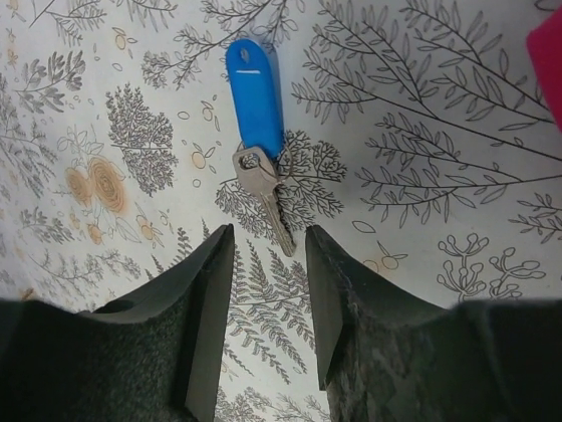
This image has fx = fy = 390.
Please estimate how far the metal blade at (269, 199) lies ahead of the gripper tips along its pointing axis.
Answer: Looks like 2.4 centimetres.
